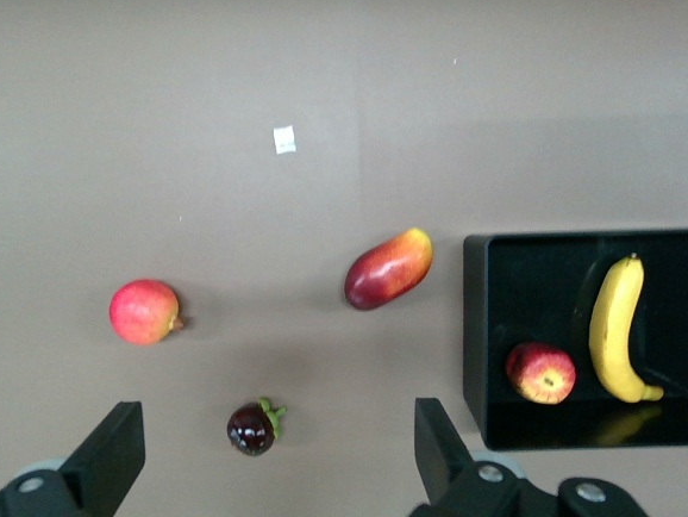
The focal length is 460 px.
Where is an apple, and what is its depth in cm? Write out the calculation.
Position in the image: (540, 371)
Edges: (540, 342), (540, 403)
Apparent size = 403 − 342 = 61 px
Physical size ≈ 7.0 cm
Distance from the camera = focal length × physical size / apparent size = 460 × 7.0 / 61 = 52.8 cm
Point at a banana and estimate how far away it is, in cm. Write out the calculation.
Position in the image: (618, 296)
Edges: (609, 268), (631, 401)
Apparent size = √((631 − 609)² + (401 − 268)²) = 135 px
Physical size ≈ 16.8 cm
Distance from the camera = focal length × physical size / apparent size = 460 × 16.8 / 135 = 57.2 cm
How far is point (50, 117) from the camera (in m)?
0.566
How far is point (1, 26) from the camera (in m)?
0.556
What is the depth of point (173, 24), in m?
0.554
